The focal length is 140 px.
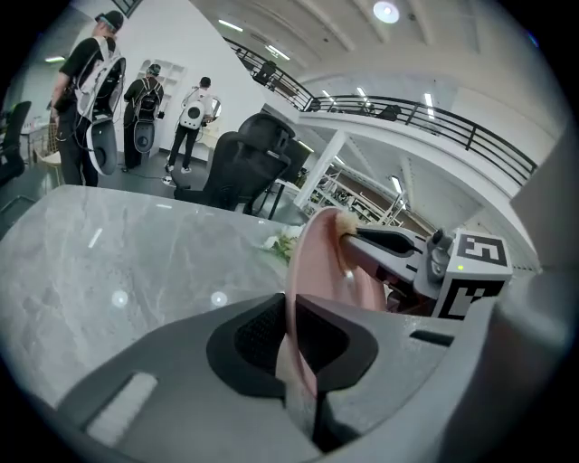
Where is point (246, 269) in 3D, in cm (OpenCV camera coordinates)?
(-11.2, 11.5, 35.3)

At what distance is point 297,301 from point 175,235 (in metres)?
0.372

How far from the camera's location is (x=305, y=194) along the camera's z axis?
11.839 feet

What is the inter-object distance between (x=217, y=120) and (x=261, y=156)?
9.361 ft

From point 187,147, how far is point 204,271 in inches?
103.96

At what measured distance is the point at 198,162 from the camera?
255.2cm

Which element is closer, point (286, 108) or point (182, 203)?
point (182, 203)

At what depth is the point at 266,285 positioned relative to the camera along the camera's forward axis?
1.138 ft

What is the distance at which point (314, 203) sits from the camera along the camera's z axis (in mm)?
3940

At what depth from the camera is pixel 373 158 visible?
146.88 inches

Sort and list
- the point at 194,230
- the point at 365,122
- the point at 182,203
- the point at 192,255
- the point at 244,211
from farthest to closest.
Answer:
the point at 365,122 > the point at 244,211 > the point at 182,203 > the point at 194,230 > the point at 192,255

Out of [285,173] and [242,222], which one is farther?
[285,173]

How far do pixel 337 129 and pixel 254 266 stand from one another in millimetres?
3967

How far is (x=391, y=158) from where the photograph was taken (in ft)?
9.466

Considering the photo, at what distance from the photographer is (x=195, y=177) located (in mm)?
2069

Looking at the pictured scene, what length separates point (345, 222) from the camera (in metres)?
0.169

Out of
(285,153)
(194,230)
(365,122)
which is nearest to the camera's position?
(194,230)

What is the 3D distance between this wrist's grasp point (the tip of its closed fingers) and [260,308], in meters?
0.041

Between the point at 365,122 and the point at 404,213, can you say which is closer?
the point at 365,122

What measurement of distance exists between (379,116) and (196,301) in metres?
4.278

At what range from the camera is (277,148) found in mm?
638

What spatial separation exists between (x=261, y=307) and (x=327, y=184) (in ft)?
13.014

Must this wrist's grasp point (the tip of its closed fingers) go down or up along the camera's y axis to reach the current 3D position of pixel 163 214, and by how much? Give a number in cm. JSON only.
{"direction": "up", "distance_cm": 9.2}

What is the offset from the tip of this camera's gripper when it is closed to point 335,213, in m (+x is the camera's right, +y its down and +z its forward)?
(0.055, -0.072, 0.065)

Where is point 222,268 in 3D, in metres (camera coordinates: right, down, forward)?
(-0.165, 0.102, 0.316)

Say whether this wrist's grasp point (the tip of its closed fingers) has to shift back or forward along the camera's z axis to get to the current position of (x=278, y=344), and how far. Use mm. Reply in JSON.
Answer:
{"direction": "back", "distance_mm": 20}

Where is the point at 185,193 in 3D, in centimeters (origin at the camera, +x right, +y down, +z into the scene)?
(-61.7, -20.8, 69.6)
